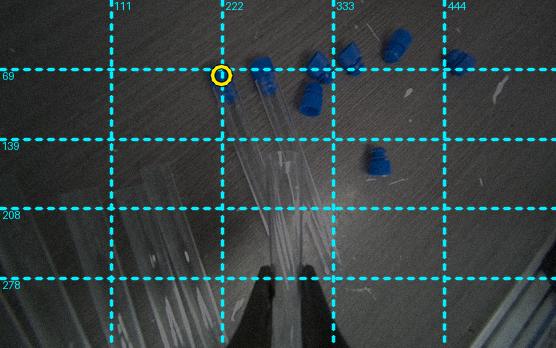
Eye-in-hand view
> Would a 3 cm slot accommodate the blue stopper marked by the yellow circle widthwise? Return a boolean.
True
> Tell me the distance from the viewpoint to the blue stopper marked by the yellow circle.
12.3 cm
